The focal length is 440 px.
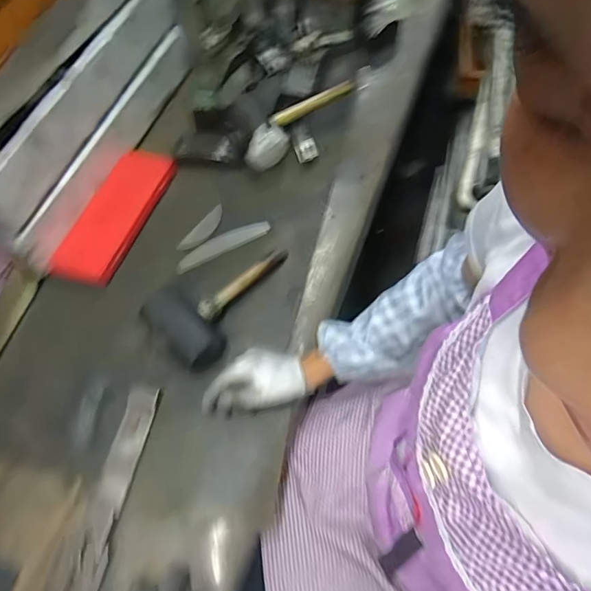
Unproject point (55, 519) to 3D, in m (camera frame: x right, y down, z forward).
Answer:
(-0.293, 0.273, 0.530)

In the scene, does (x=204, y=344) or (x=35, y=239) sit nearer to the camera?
(x=204, y=344)

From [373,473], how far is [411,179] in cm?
150.9

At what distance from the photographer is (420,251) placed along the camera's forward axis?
1345 mm

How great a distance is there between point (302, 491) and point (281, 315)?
0.825 ft

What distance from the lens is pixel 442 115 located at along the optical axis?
1410 mm

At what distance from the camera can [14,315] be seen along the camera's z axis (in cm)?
67.1

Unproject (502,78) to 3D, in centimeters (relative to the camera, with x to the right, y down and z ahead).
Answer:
(41.8, -43.8, 88.6)

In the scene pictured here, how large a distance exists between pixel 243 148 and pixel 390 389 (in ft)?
1.590

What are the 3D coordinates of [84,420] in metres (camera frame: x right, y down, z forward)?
(-0.296, 0.176, 0.613)

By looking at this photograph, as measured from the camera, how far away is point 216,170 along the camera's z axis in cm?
79.7

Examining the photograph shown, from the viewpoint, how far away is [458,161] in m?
1.350

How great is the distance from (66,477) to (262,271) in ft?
1.239

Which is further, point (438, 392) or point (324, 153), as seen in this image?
point (324, 153)

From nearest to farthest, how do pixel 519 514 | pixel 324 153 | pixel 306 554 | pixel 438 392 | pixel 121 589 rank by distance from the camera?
pixel 519 514 < pixel 438 392 < pixel 121 589 < pixel 306 554 < pixel 324 153

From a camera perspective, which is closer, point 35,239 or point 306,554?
point 306,554

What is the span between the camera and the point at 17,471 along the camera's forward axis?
0.573 meters

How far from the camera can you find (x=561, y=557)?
0.215 meters

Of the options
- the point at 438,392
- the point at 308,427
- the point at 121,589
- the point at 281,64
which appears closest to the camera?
the point at 438,392

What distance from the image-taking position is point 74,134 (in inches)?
28.18

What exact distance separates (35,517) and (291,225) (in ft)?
1.789

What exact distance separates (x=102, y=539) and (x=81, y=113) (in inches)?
25.04

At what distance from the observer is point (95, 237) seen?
0.706 meters
